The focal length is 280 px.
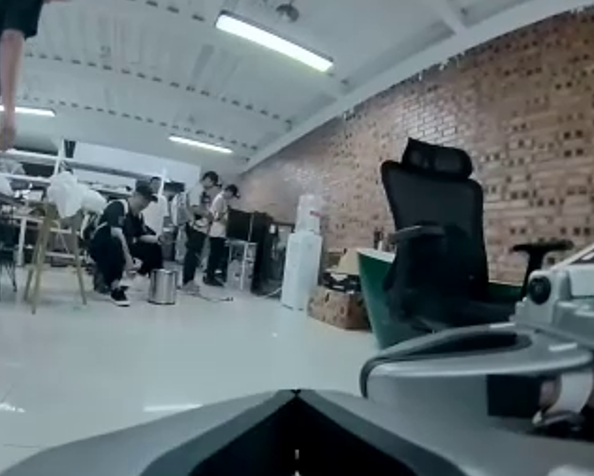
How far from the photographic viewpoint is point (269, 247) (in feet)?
13.008

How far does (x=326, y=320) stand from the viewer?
247.9 cm

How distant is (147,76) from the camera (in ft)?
12.049

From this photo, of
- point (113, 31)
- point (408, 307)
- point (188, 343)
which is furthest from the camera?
point (113, 31)

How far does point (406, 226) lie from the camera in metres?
1.084

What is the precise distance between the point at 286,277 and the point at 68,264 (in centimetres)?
392.4

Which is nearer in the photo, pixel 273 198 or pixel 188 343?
pixel 188 343

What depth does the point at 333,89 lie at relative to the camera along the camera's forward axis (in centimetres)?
354.7

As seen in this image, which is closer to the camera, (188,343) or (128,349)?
(128,349)

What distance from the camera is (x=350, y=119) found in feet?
11.204

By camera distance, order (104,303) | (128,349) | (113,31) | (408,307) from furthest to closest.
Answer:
(113,31) → (104,303) → (128,349) → (408,307)

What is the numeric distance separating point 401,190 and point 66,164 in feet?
19.766

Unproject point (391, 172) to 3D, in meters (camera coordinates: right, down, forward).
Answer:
(0.405, -0.286, 1.176)

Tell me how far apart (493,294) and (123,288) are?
259.2 centimetres

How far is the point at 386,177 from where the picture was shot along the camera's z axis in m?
1.172

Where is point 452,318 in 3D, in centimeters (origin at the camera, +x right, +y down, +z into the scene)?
(37.3, 19.1, 61.5)

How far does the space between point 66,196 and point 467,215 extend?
86.67 inches

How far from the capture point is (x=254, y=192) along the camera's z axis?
576.2 cm

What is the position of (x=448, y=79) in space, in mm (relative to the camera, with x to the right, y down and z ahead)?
(1349, -1442, 2224)

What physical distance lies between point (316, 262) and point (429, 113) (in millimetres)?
1901

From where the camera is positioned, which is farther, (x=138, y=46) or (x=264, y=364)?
(x=138, y=46)

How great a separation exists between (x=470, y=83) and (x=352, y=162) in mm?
1513

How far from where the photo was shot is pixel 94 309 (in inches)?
71.05
